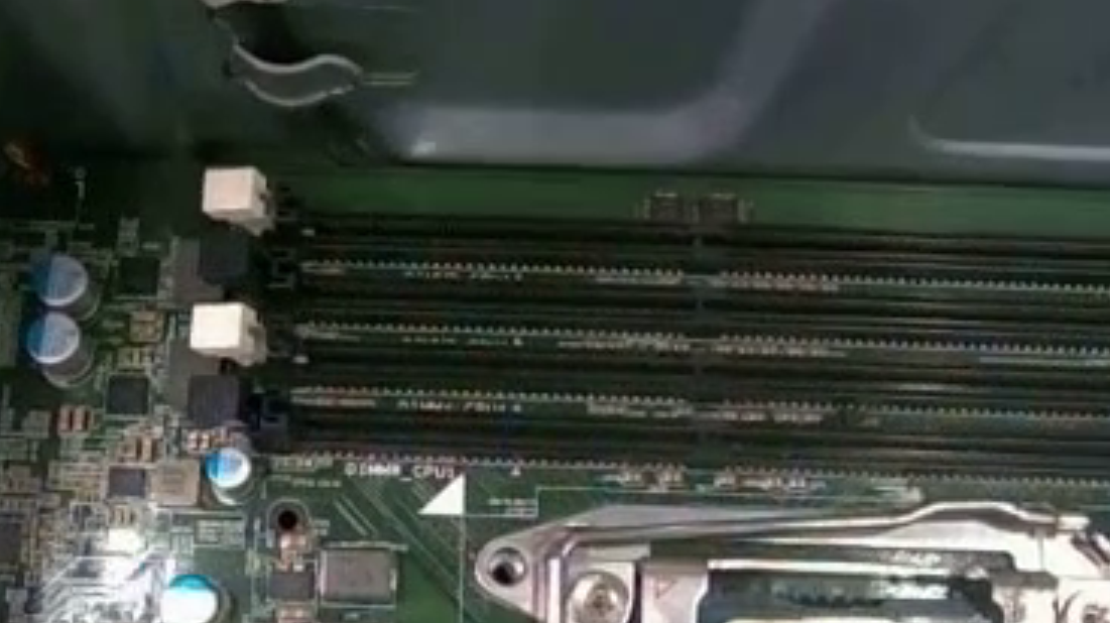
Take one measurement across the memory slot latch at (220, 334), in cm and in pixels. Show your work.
Actual span: about 1.1 cm
Edges: (189, 334), (264, 334)
Apparent span = 264 - 189 = 75 px
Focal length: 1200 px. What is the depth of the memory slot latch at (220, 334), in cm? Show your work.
Distance from the camera = focal length * actual span / apparent span = 1200 * 1.1 / 75 = 17.6 cm
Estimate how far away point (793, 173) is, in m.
0.189
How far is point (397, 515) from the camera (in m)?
0.179
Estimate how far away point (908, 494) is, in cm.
17.6
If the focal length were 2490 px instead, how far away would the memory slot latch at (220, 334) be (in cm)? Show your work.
Distance from the camera = focal length * actual span / apparent span = 2490 * 1.1 / 75 = 36.5 cm
